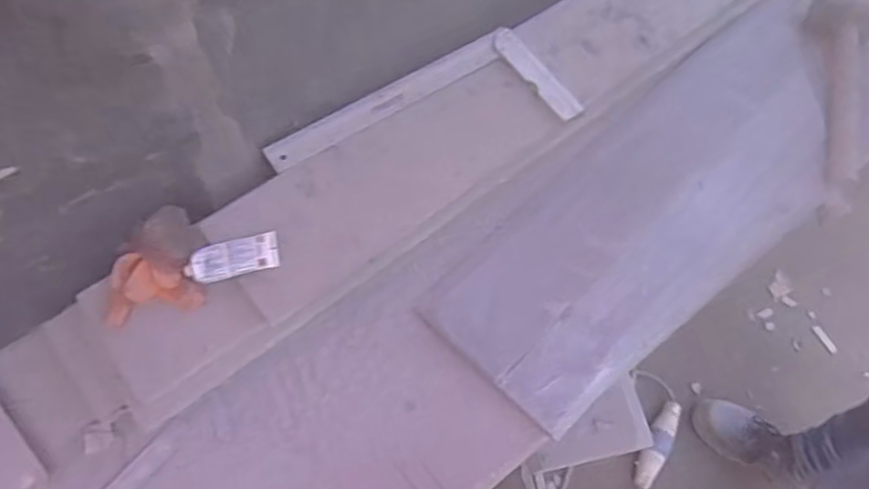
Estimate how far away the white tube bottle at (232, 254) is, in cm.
66.4
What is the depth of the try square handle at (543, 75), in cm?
79.2
